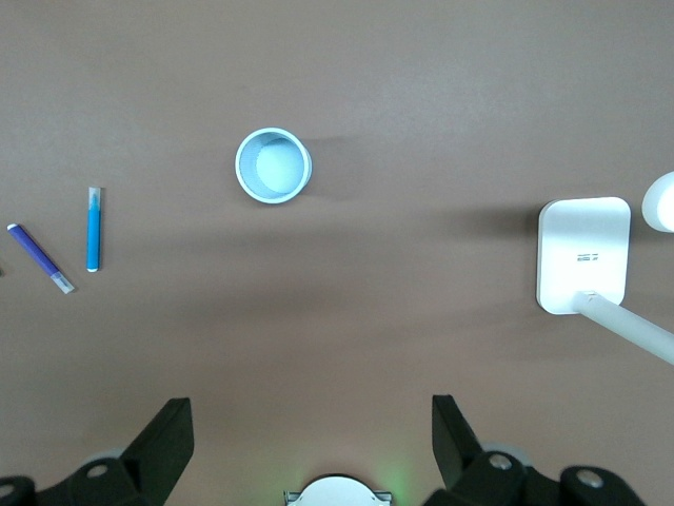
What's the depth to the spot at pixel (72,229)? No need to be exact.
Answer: 63 centimeters
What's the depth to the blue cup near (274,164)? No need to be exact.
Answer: 58 centimeters
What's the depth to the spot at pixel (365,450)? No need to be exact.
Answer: 68 centimeters
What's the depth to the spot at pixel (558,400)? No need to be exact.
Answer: 64 centimeters
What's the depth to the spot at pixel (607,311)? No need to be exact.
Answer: 51 centimeters
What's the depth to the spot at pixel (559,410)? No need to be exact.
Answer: 65 centimeters
